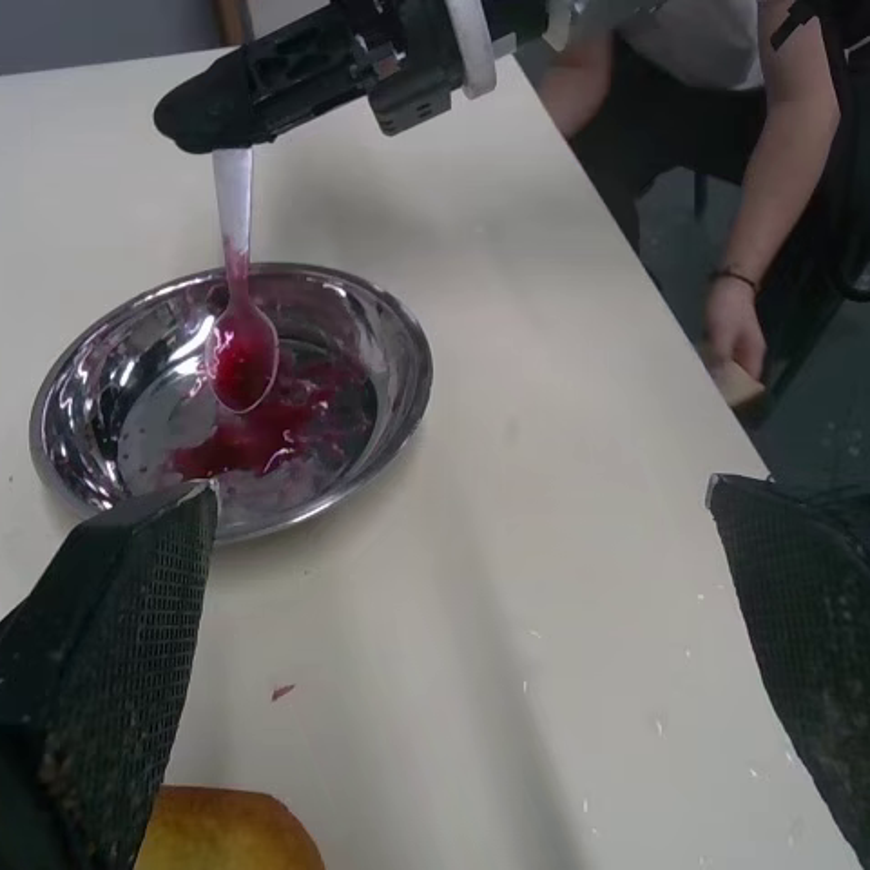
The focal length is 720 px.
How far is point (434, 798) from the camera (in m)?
0.17
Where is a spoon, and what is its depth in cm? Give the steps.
Position in the image: (245, 339)
Edges: (241, 149), (241, 412)
Span in pixels = 412 − 149 = 263 px
True span ≈ 9.2 cm
Depth = focal length × true span ÷ span in pixels = 720 × 9.2 ÷ 263 = 25.2 cm
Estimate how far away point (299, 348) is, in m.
0.28
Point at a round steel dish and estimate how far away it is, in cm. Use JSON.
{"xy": [124, 403], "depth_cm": 26.6}
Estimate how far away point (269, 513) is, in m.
0.23
